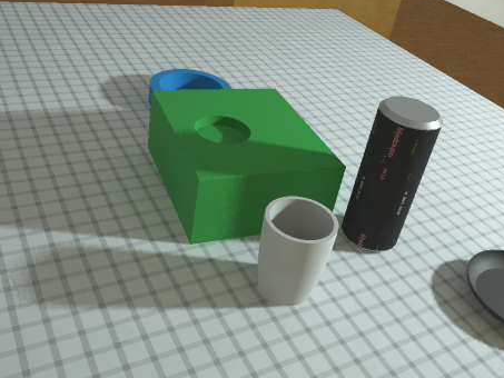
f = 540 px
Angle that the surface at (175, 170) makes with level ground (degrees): 90
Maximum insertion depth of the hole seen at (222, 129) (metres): 0.010
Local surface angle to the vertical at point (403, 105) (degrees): 90
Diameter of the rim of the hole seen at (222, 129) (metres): 0.051
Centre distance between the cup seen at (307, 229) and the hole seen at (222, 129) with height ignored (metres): 0.138
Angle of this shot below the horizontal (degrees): 34
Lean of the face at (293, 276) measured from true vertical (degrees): 5
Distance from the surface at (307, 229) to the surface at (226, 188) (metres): 0.072
